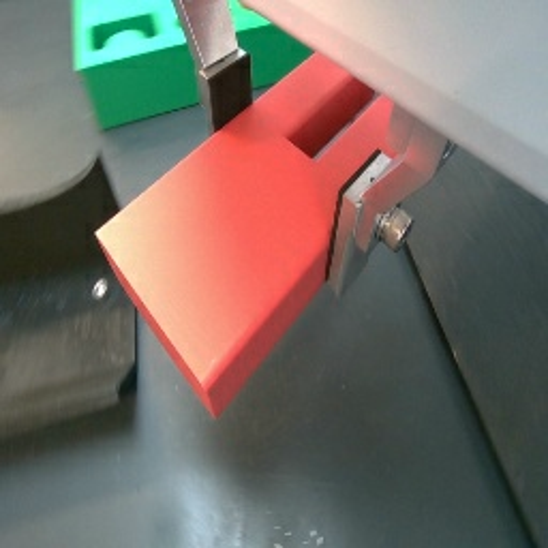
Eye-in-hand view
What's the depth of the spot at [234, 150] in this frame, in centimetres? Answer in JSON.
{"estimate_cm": 14.8}

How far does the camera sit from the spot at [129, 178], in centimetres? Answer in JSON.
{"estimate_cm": 30.0}

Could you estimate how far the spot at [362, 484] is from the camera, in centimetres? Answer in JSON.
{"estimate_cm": 19.0}

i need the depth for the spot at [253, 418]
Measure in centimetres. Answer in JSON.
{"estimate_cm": 20.7}

